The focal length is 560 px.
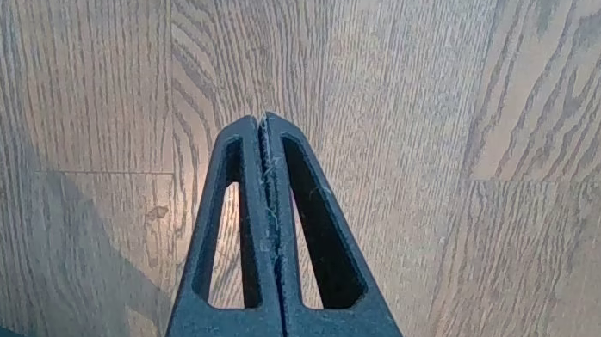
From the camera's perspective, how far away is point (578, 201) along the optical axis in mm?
534

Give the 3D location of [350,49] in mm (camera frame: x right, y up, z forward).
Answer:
(38, 94, 449)

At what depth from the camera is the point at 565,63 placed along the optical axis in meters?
0.48

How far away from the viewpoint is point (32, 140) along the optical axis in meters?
0.45

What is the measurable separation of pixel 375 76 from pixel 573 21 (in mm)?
155

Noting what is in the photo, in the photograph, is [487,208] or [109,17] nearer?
[109,17]

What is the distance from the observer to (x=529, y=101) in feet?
1.59

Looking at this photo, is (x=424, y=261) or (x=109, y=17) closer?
(x=109, y=17)

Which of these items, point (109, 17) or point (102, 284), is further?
point (102, 284)

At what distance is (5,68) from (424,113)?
347 millimetres

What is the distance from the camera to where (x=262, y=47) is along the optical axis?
441mm

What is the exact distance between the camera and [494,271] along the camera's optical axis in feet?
1.81

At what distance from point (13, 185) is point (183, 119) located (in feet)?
0.55

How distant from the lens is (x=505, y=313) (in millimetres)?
575

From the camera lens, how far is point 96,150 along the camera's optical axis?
18.15 inches

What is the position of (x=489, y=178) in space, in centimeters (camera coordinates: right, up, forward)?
(16.0, -0.8, 51.1)

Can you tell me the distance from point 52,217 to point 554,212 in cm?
45.4

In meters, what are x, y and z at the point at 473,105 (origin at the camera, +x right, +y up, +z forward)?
(0.138, 0.052, 0.481)

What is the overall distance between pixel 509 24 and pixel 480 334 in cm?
30.4

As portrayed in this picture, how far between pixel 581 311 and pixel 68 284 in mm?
499

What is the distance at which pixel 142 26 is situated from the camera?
1.386ft
